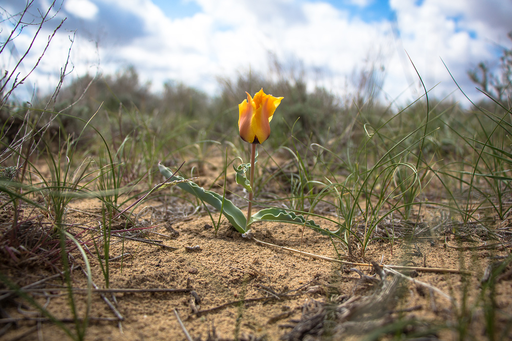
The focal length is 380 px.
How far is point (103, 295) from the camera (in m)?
0.28
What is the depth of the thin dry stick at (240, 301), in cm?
29.7
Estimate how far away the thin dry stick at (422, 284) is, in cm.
27.7
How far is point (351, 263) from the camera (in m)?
0.31
